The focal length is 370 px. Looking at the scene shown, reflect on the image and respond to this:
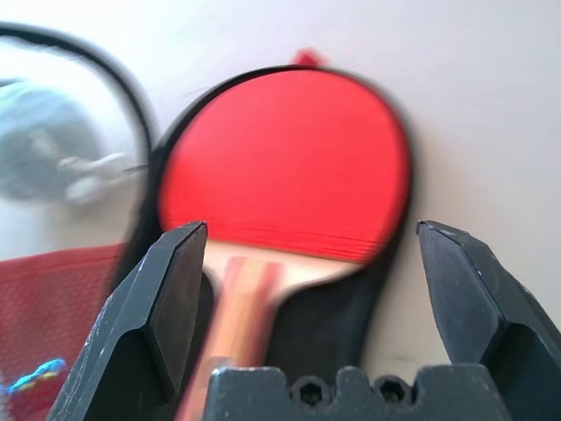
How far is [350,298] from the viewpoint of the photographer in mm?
194

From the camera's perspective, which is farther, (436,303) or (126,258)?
(126,258)

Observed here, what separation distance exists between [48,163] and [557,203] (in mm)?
307

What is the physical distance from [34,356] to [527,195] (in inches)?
11.86

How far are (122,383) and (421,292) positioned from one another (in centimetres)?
16.2

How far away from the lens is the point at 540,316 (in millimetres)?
73

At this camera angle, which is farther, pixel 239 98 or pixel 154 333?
pixel 239 98

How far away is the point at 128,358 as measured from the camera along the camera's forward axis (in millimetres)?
76

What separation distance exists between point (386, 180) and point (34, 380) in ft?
0.737

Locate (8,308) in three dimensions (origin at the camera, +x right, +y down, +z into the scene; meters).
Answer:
(-0.164, 0.059, 0.219)

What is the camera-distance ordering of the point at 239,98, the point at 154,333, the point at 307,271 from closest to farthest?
the point at 154,333 < the point at 307,271 < the point at 239,98

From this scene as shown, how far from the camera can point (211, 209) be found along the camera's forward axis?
0.224m

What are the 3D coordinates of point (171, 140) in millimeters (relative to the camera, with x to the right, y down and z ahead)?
(-77, -49, 260)

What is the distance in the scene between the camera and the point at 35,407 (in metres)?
0.192

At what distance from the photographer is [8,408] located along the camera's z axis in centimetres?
19.3

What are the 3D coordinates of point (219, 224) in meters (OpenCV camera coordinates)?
(-0.036, 0.008, 0.218)

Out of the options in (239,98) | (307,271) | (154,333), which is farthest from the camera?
(239,98)

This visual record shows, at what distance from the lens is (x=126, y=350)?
0.247ft

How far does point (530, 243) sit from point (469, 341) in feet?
0.497

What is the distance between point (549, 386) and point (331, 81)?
0.230m

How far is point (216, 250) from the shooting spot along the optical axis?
210 millimetres

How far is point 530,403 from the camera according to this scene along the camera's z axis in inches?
2.75
